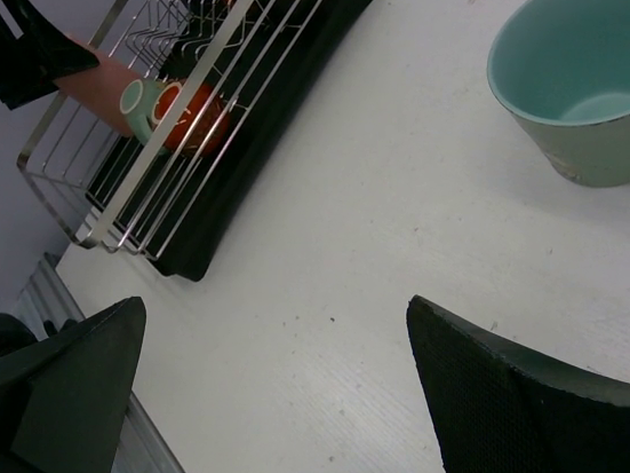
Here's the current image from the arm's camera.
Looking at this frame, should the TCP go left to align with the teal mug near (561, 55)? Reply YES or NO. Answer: NO.
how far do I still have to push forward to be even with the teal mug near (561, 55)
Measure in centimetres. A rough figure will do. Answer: 20 cm.
